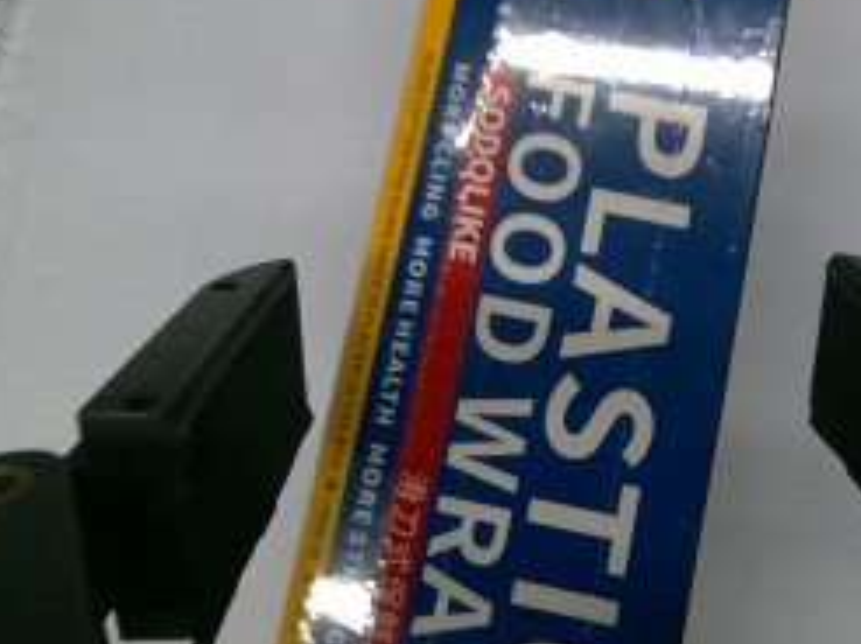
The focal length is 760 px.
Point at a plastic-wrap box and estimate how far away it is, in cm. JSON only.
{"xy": [505, 519], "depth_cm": 9.8}
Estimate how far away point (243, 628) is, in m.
0.152
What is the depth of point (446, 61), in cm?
10.7
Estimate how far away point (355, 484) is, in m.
0.100
